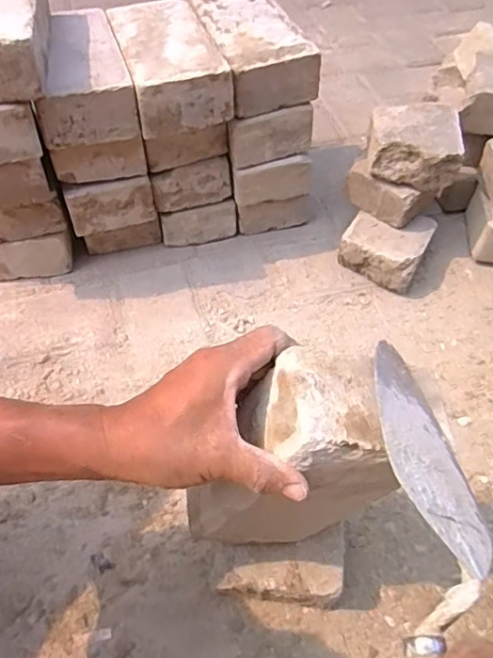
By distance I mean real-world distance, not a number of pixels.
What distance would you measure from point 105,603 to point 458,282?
22.81 inches

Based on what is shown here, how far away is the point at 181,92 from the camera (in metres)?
0.57

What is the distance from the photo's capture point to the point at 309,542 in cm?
47.1

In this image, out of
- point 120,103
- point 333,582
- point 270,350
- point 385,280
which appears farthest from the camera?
point 385,280

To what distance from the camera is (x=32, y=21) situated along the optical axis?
50.6 cm

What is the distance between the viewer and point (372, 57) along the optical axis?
106.2 centimetres

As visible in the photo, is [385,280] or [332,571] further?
[385,280]

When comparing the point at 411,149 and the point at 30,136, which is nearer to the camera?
the point at 30,136

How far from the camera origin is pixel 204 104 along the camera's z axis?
58.9 cm

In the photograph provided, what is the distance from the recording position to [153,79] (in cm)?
55.9

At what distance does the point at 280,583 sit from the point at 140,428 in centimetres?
23.7

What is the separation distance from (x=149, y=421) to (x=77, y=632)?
0.30 metres

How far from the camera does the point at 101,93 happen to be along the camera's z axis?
55.5 centimetres

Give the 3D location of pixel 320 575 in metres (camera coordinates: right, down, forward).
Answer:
(0.063, 0.209, 0.459)

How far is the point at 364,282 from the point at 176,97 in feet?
1.11

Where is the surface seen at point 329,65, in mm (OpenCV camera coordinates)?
(160, -506, 1040)

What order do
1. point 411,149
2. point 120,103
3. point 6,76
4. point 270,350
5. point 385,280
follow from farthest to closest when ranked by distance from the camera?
1. point 385,280
2. point 411,149
3. point 120,103
4. point 6,76
5. point 270,350

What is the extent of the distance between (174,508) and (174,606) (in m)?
0.09

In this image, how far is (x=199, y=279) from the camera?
2.382 ft

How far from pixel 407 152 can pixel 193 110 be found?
256mm

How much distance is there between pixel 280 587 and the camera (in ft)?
1.49

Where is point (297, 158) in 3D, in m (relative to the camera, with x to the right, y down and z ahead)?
(0.066, -0.218, 0.694)

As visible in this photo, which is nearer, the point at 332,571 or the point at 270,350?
the point at 270,350
